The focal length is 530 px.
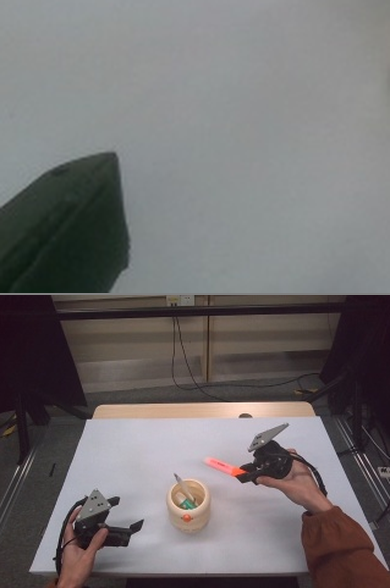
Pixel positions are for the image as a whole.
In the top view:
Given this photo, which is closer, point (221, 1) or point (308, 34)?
point (308, 34)

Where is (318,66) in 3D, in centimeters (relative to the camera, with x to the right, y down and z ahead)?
(5.3, -3.5, 22.2)

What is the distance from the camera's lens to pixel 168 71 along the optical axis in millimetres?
231

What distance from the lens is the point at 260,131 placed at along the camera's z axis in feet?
0.667

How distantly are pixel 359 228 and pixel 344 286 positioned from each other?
0.071 feet

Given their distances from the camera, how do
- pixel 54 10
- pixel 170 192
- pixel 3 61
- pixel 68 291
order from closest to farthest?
pixel 68 291
pixel 170 192
pixel 3 61
pixel 54 10

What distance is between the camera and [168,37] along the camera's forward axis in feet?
0.805

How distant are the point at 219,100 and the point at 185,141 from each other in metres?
0.025

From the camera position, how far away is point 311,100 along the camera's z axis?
0.210 m

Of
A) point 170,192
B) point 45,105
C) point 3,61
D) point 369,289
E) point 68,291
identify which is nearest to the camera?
point 68,291

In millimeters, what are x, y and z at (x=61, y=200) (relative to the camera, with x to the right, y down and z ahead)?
(-20, 8, 85)

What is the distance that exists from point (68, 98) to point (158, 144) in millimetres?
47

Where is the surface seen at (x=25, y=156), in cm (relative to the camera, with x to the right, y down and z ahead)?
(-6.1, 0.4, 21.0)

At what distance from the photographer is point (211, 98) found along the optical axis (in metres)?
0.218

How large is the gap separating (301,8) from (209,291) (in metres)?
0.148

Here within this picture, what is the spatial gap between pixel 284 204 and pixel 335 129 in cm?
4.0

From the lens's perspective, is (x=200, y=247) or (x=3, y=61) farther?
(x=3, y=61)

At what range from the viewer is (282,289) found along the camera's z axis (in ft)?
0.529

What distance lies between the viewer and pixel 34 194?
8.7 cm

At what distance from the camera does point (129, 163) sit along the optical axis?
20.2 centimetres

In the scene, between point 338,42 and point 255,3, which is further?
point 255,3

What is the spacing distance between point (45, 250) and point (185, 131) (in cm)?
13.4

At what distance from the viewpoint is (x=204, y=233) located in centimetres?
17.8
